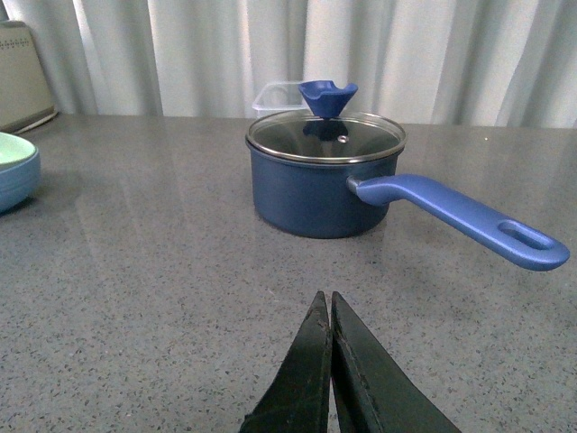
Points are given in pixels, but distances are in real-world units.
**How far is the spot at pixel x=23, y=42 away from the spot at pixel x=4, y=290?**
62.9 cm.

**Estimate how far from the lens the spot at pixel x=370, y=103 is.**
75.3 cm.

**Measure how far the spot at pixel x=545, y=191 and the spot at pixel x=183, y=210 are from each other.**
47.3 cm.

